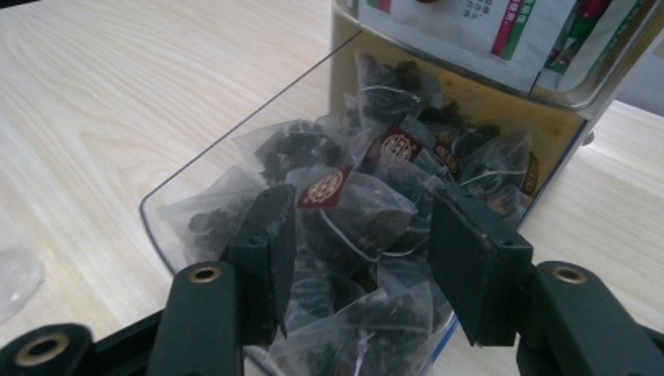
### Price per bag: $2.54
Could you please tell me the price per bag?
The price is $2.54 per bag.

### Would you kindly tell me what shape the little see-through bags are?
They are roughly pyramid-shaped, with pointed corners.

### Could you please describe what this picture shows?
A dark gripper is reaching into a clear bin of sheer bags filled with dark, leafy-looking pieces, some with reddish-brown tags, on a pale wood-grain table.

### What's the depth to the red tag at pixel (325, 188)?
Approximately 13.5 cm.

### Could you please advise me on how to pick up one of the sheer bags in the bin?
Please grip it gently so that the thin mesh doesn't tear and the dark pieces inside aren't crushed.

